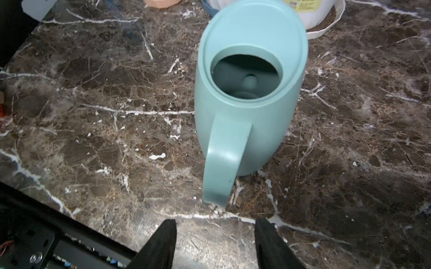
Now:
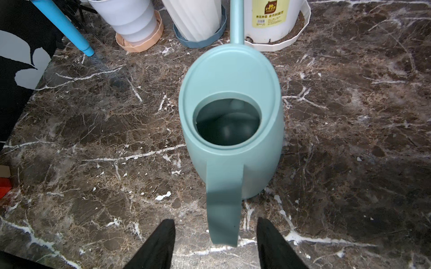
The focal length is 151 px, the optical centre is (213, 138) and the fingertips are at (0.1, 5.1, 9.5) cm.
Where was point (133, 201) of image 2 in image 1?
[126, 154]
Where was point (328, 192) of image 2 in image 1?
[317, 188]
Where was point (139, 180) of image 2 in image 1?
[136, 136]
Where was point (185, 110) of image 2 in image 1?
[205, 55]
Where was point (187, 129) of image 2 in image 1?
[203, 74]
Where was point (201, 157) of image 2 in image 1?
[210, 107]
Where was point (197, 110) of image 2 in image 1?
[216, 59]
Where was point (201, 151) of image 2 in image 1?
[213, 98]
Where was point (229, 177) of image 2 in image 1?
[235, 133]
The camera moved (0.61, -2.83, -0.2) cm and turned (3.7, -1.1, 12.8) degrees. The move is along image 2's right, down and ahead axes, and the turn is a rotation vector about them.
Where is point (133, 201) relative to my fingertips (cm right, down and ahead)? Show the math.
In image 1: (126, 154)
Lens distortion: small, but non-square pixels can throw off triangulation
Depth by eye: about 27.8 cm
Right of the camera: about -14.8 cm
Down from the camera: about 10.8 cm
Offset = (right, down, depth) - fingertips = (-14.8, 10.8, 27.8) - (0.1, 5.1, 9.5) = (-14.9, 5.7, 18.3) cm
Between the fingers? no
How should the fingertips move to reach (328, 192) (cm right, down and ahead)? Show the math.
In image 1: (317, 188)
Lens distortion: small
With the camera's turn undone = (317, 188) rotated by (-3.7, 1.1, -12.8) degrees = (333, 174)
Parallax in y = 174 - 192 = -18 px
Pixels from centre = 174 - 138 = 36 px
Depth = (focal length * move down - pixels from centre * move ahead) / parallax = (151 * (-2.83) - 36 * (-0.2)) / (-18) = (-427.33 - (-7.2)) / (-18) = -420.13 / (-18) = 23.3 cm
Right of the camera: about 17.7 cm
Down from the camera: about 7.9 cm
Offset = (right, down, depth) - fingertips = (17.7, 7.9, 23.3) - (0.1, 5.1, 9.5) = (17.6, 2.8, 13.8) cm
Between the fingers? no
